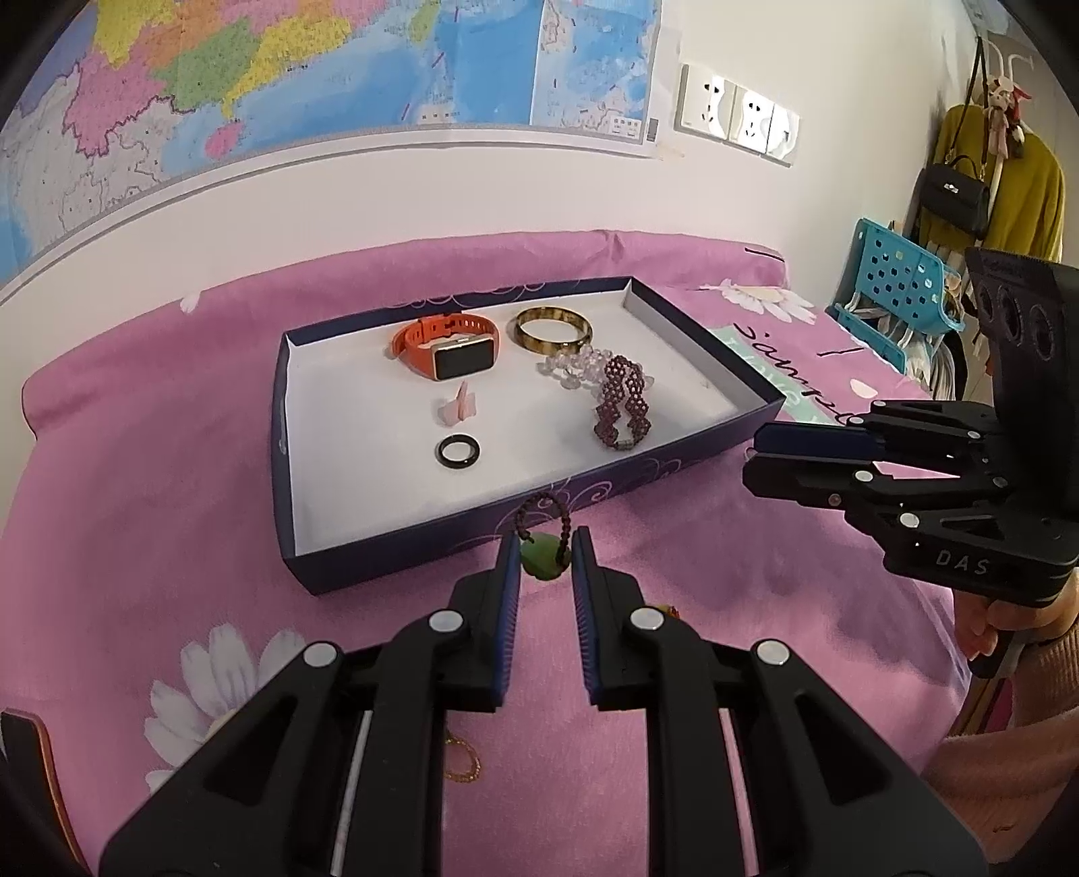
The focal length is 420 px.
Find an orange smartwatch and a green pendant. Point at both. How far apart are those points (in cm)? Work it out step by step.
Orange smartwatch: at (458, 357), depth ≈ 25.8 cm
Green pendant: at (541, 564), depth ≈ 12.1 cm
Difference across the image ≈ 10.3 cm
Depth difference = 25.8 − 12.1 = 13.7 cm
Straight-line distance = √(difference across the image² + depth difference²) = √(10.3² + 13.7²) = 17.1 cm
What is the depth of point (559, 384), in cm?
27.5
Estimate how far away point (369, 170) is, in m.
0.283
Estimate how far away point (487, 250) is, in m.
0.368
